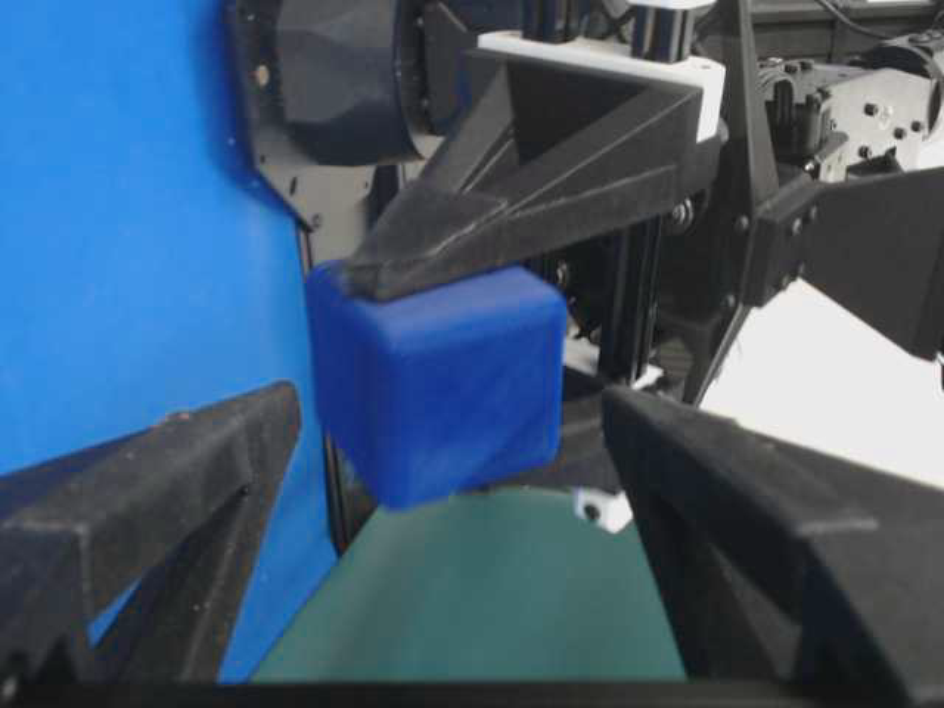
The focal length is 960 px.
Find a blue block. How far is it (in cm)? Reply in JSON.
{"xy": [437, 382], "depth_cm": 16.3}
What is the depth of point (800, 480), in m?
0.105
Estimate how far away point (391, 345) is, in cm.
15.7
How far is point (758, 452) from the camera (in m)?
0.116
